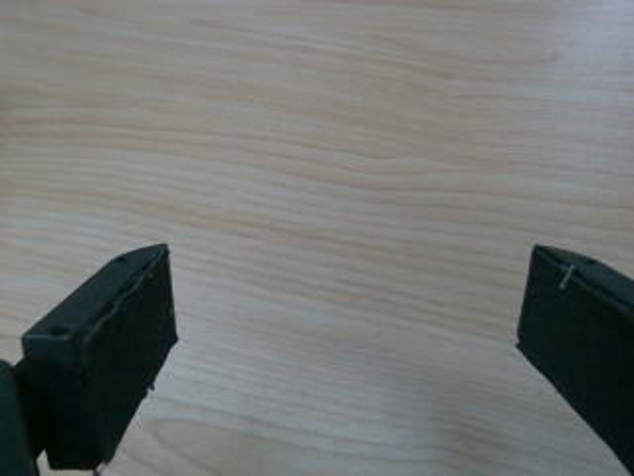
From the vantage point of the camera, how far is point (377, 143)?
19.5cm

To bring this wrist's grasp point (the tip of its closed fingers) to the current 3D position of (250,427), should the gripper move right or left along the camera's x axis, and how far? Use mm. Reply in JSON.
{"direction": "left", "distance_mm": 26}

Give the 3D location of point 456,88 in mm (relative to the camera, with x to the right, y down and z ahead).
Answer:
(70, -75, 215)

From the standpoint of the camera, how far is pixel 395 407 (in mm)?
127

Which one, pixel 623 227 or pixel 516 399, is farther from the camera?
pixel 623 227

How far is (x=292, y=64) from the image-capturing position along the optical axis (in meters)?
0.24

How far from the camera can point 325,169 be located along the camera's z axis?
18.6cm

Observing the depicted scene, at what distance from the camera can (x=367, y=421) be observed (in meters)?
0.12

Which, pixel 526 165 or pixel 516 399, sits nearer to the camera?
pixel 516 399

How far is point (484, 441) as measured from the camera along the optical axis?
12.0 cm

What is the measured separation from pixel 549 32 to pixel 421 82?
8.6cm

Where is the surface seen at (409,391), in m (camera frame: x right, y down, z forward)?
(0.028, 0.046, 0.129)

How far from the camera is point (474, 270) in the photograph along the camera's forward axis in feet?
0.50

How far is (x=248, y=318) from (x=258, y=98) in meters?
0.12

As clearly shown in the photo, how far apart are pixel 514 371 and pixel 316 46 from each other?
7.80 inches

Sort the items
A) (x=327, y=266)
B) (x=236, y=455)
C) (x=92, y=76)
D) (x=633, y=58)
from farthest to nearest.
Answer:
(x=92, y=76)
(x=633, y=58)
(x=327, y=266)
(x=236, y=455)

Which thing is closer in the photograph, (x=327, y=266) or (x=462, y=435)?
(x=462, y=435)

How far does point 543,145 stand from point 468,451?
5.23 inches

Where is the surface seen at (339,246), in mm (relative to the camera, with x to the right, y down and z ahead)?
(8, 3, 162)

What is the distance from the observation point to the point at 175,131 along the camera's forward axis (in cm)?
20.8

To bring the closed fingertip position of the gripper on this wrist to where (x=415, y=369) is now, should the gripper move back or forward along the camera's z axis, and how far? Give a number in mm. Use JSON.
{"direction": "forward", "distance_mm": 21}

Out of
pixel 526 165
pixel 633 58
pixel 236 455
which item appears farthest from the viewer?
pixel 633 58

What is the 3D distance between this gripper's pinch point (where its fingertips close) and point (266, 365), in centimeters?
4.7

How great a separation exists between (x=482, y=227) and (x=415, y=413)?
0.246 ft

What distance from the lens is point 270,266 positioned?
0.519 ft

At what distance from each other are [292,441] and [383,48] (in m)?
0.21

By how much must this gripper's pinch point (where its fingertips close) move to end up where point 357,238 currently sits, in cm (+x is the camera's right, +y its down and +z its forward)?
(0.9, -0.6, 5.1)
